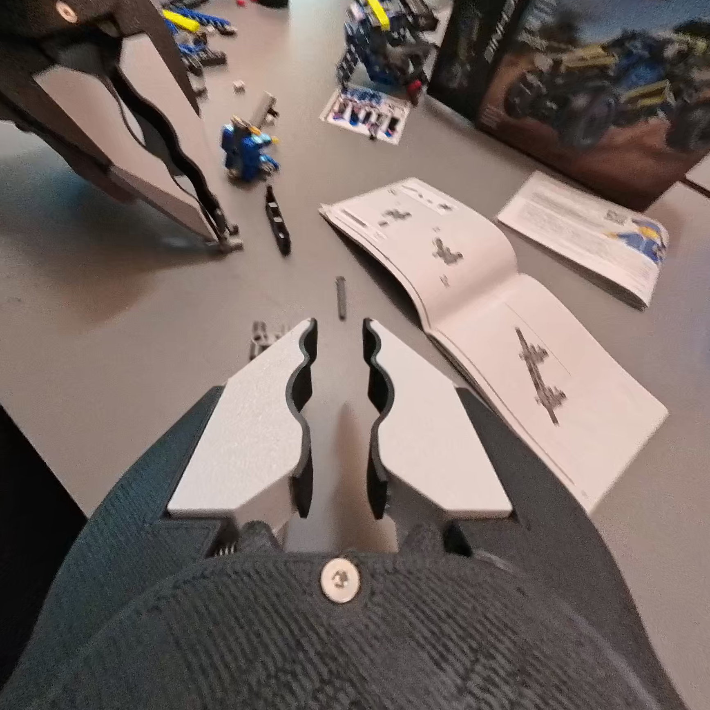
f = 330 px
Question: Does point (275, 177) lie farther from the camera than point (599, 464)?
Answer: Yes

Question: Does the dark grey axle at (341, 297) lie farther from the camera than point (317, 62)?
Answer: No

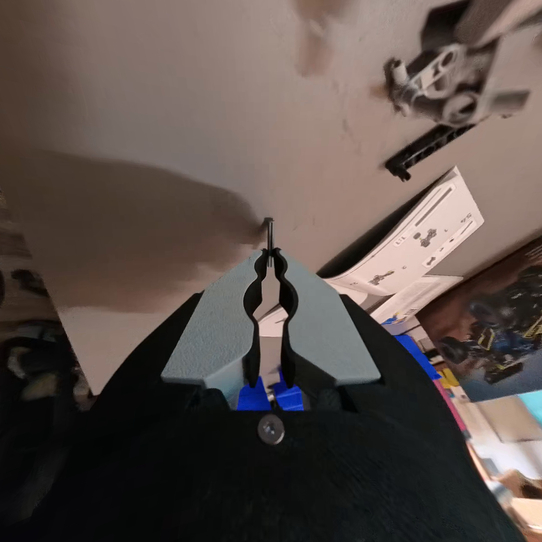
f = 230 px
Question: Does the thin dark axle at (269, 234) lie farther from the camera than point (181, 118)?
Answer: Yes

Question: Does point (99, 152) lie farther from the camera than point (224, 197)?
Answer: No

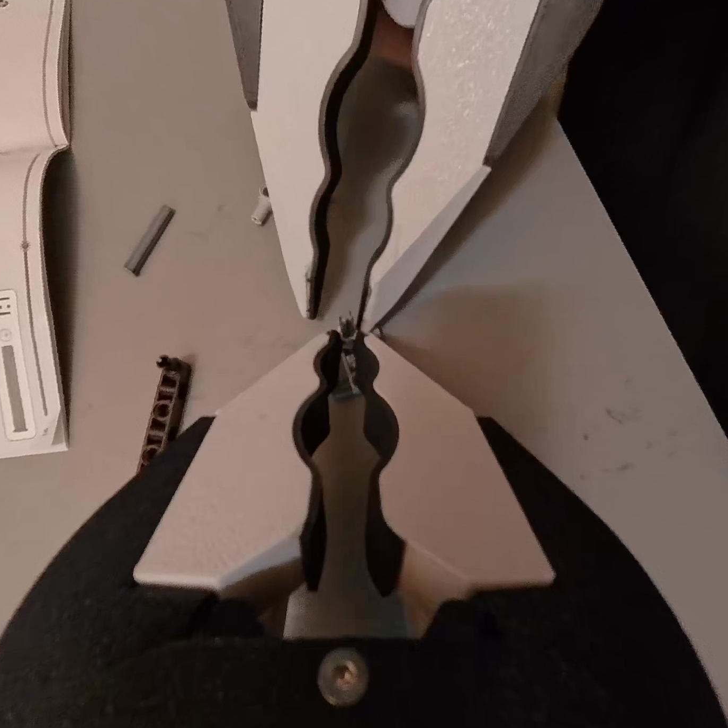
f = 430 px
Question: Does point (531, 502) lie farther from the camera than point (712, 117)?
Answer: No

